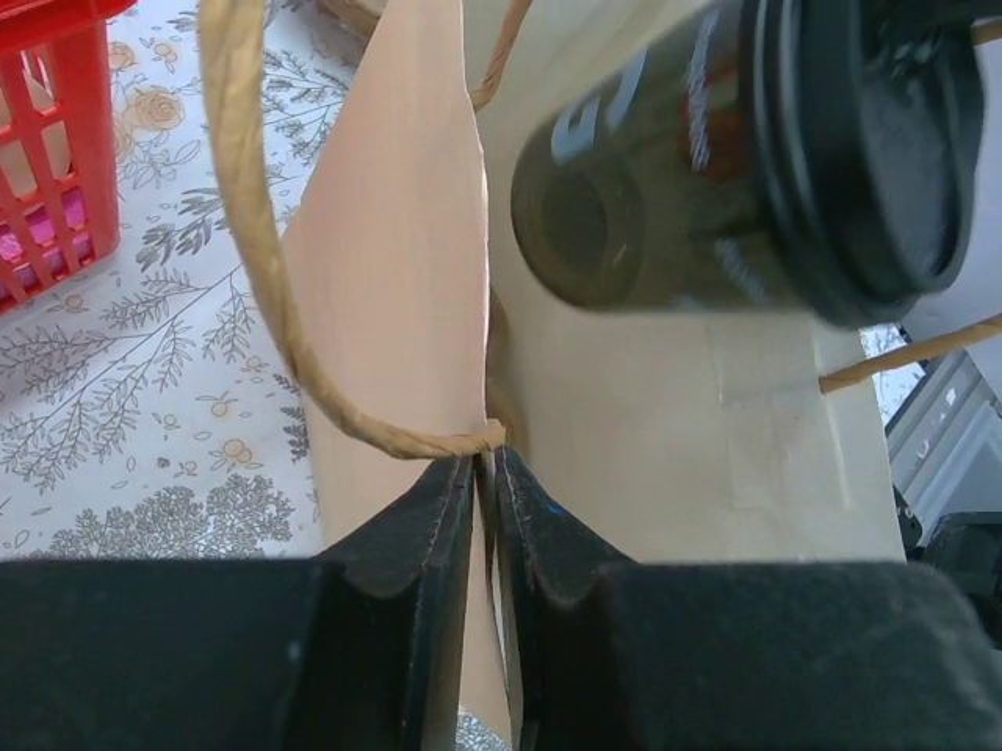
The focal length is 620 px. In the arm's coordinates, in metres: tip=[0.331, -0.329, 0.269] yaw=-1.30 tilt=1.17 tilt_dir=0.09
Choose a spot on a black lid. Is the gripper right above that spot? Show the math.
Black lid: at (868, 113)
Spot straight below the gripper: (483, 455)
Offset right in the image ~ 0.043 m
Offset up in the image ~ 0.055 m
Image right, in the arm's axes = (cos(yaw), sin(yaw)) = (cos(-1.30), sin(-1.30)) = (0.267, -0.964)
Image up, in the arm's axes = (-sin(yaw), cos(yaw)) = (0.964, 0.267)
Move = offset right * image right + offset up * image up = 0.043 * (0.267, -0.964) + 0.055 * (0.964, 0.267) = (0.065, -0.027) m
Target = tip + move = (0.331, -0.329) + (0.065, -0.027) = (0.396, -0.356) m
Length of the move = sqrt(0.065**2 + (-0.027)**2) = 0.070 m
Lined up (within 0.02 m)? 0.070 >= 0.02, so no
